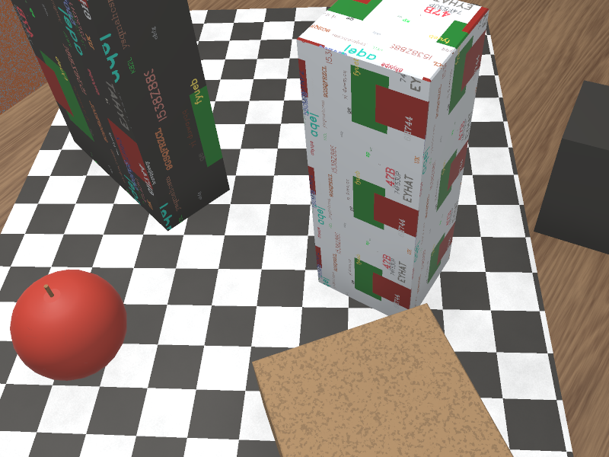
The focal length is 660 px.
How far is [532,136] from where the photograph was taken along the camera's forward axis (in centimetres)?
56.0

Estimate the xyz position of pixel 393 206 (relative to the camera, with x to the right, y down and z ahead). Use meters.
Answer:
(0.049, -0.013, 0.369)

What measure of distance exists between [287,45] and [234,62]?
58 millimetres

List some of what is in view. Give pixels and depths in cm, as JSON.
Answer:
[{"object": "box", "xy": [387, 140], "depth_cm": 33.5}]

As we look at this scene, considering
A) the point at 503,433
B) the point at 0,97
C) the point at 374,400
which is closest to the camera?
the point at 374,400

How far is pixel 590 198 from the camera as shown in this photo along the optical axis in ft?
1.469

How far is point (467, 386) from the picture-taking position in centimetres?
35.6

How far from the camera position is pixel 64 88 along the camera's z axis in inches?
20.27

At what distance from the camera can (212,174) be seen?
1.699 ft

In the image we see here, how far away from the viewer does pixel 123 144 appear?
47.4 cm

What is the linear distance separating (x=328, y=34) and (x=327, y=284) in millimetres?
202

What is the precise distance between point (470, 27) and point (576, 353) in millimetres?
230

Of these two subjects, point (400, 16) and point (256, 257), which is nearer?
point (400, 16)

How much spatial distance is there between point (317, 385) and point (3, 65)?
626mm

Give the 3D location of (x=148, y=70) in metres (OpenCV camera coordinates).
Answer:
(-0.099, -0.101, 0.422)

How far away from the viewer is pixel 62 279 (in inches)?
16.33

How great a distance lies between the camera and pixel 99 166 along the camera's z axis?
22.57 inches

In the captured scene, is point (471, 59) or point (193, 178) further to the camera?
point (193, 178)
